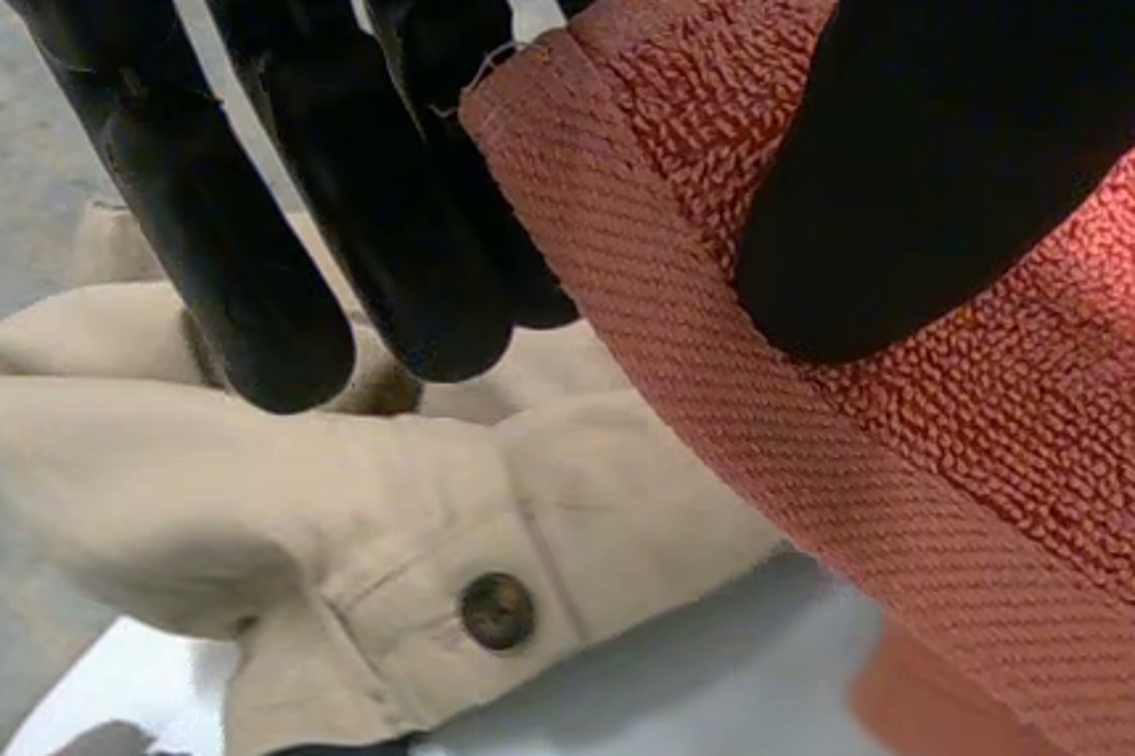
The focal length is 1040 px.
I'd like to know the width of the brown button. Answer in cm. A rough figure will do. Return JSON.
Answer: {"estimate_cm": 2}
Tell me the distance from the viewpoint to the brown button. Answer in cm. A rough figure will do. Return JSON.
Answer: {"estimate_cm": 24}
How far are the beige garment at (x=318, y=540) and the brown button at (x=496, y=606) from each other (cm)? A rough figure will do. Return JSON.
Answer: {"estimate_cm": 5}
